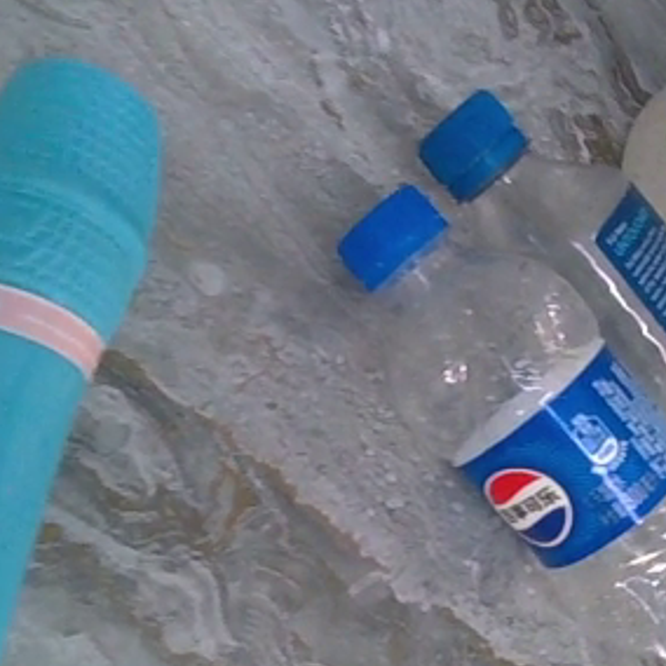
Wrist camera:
(1) Moving the blue-capped bottle located at column 505, row 378 away from the photo's centre by pushing: which side is the pusher on, left or right?
1) left
2) right
Solution: 1) left
(2) Is the horizontal gap from the blue-capped bottle located at column 505, row 378 to the left edge bigger than half the image width?
1) no
2) yes
Solution: 2) yes
(3) To slide the blue cap located at column 474, row 146 to the horizontal centre of the photo, which way should it move, right or left?
1) right
2) left
Solution: 2) left
